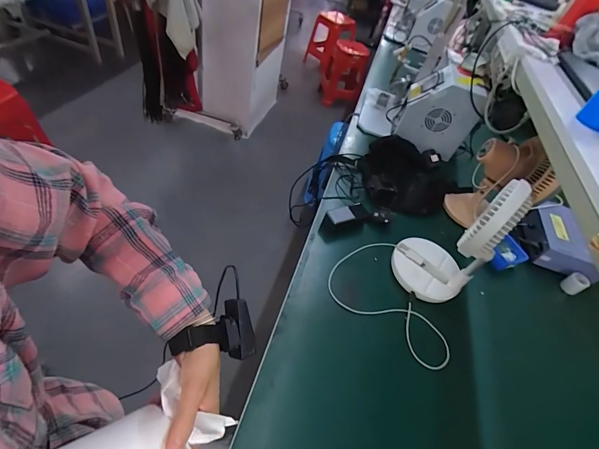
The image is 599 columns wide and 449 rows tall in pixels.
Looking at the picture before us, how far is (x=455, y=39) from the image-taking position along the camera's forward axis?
2.208 metres

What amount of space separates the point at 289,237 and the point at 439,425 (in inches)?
42.92

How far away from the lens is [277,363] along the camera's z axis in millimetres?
683

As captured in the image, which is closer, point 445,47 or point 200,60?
point 445,47

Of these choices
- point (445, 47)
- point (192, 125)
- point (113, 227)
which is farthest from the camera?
point (192, 125)

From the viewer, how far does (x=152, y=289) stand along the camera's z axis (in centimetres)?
36.0

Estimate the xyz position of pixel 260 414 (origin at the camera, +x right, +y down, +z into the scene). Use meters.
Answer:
(-0.076, 0.366, 0.624)

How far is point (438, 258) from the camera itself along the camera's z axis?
0.930 metres

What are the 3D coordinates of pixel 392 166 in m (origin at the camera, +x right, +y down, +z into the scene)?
(0.331, -0.206, 1.145)

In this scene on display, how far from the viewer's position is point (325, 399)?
2.145ft

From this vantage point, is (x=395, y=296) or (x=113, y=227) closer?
(x=113, y=227)

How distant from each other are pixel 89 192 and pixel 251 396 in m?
0.494

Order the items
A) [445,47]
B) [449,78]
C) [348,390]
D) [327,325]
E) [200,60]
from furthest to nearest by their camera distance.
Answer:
[200,60] > [445,47] > [449,78] > [327,325] > [348,390]

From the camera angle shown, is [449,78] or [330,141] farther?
[330,141]

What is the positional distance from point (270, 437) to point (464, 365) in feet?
1.514

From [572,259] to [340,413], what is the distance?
84.7 centimetres

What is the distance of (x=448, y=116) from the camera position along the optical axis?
1193 mm

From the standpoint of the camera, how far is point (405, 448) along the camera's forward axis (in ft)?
1.964

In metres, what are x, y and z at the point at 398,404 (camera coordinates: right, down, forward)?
(0.201, 0.364, 0.656)

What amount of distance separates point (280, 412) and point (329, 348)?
16.3cm

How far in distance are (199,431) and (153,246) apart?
0.197 m

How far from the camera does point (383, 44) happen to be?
2.171 metres

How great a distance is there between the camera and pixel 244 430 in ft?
1.963
